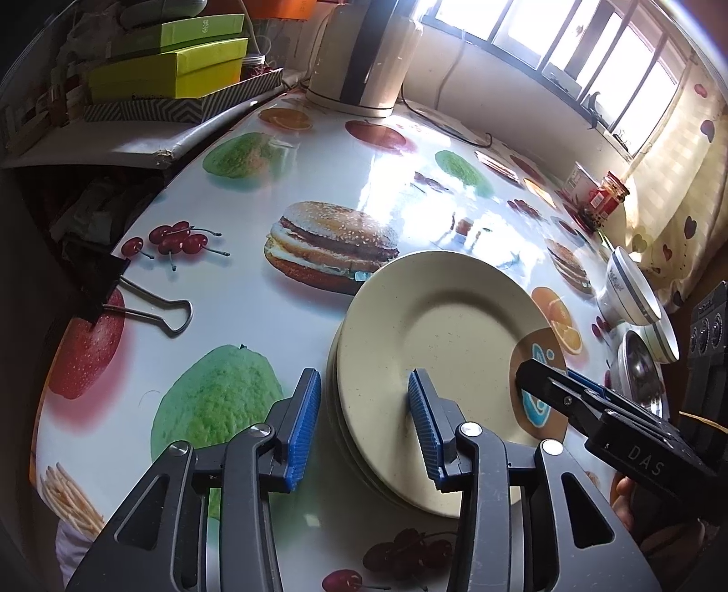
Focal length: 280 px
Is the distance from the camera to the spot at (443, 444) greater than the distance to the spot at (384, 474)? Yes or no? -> No
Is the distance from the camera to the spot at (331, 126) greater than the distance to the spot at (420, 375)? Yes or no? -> Yes
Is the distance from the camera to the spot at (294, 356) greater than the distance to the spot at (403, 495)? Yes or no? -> Yes
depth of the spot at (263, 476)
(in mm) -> Approximately 60 mm
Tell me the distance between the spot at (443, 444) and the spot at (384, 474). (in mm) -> Approximately 36 mm
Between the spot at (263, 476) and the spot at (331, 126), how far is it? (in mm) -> Approximately 356 mm
